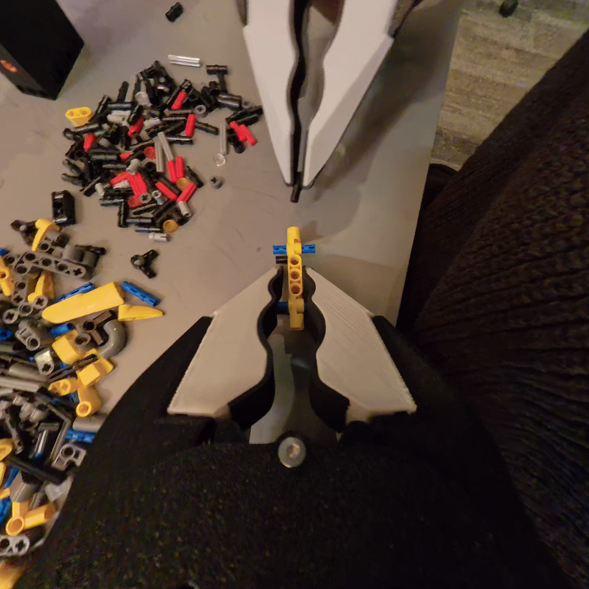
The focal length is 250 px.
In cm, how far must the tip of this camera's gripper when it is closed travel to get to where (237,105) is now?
12.8

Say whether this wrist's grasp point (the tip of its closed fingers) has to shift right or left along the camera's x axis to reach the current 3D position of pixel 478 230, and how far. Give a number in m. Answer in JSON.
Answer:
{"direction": "right", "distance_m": 0.085}

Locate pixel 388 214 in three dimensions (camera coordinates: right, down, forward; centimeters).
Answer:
(6.4, -5.4, 16.9)

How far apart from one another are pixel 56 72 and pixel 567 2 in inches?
90.75

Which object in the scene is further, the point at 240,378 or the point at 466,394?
the point at 466,394

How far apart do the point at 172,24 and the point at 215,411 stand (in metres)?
0.287

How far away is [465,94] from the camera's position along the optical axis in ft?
3.627

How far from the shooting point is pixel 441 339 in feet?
0.346

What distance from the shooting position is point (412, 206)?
0.559 feet

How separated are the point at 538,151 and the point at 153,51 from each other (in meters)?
0.258

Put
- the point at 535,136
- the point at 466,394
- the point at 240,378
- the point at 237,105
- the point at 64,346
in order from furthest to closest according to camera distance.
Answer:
the point at 237,105 > the point at 64,346 > the point at 535,136 > the point at 466,394 > the point at 240,378

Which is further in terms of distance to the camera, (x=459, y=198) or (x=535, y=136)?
(x=459, y=198)

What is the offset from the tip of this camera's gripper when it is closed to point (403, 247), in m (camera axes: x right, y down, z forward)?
(0.072, -0.017, 0.011)

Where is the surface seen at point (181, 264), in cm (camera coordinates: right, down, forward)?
(-7.1, -1.9, 15.5)

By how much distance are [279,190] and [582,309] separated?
0.507 ft

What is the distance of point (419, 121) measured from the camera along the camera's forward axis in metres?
0.186

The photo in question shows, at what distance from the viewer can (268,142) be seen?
17.6cm

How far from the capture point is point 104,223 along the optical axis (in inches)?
6.24

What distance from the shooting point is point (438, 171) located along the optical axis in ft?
0.831

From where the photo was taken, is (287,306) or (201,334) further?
(287,306)

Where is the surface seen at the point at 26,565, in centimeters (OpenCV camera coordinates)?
(-12.6, 12.7, 11.6)

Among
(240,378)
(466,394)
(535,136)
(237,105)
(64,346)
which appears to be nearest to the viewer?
(240,378)

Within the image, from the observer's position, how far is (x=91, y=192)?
0.161 m

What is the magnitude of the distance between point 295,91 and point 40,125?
0.186 metres

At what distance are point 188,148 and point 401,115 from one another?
0.520 feet

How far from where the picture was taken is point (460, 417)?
0.205ft

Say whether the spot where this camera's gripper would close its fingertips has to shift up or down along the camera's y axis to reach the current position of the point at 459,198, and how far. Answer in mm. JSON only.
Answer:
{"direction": "up", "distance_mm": 41}
